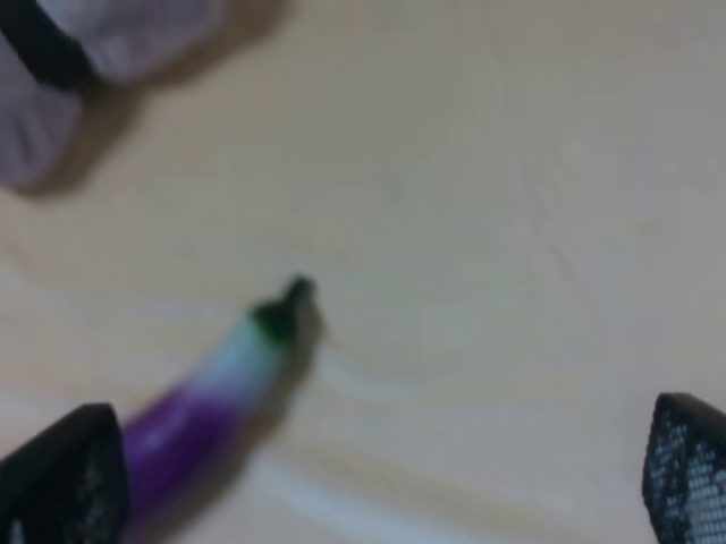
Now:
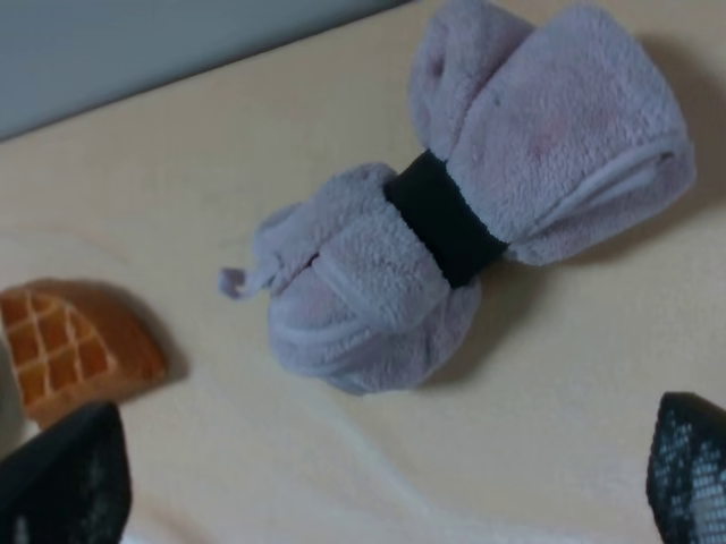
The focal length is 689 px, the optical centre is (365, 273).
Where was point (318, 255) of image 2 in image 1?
out of view
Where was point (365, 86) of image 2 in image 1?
out of view
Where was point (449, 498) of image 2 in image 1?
[74, 283]
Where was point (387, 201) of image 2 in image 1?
out of view
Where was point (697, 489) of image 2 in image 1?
on the gripper
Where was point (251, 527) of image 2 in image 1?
out of view
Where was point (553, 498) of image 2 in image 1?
[156, 270]
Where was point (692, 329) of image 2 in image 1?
[258, 135]
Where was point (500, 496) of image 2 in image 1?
[116, 275]
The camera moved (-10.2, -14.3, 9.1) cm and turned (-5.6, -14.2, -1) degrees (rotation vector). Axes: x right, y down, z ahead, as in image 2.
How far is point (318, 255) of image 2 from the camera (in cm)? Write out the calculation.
Match in image 1: out of view, so can't triangulate
Depth ≈ 28.2 cm
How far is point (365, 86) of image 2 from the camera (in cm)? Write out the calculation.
Match in image 1: out of view, so can't triangulate
Depth ≈ 36.9 cm
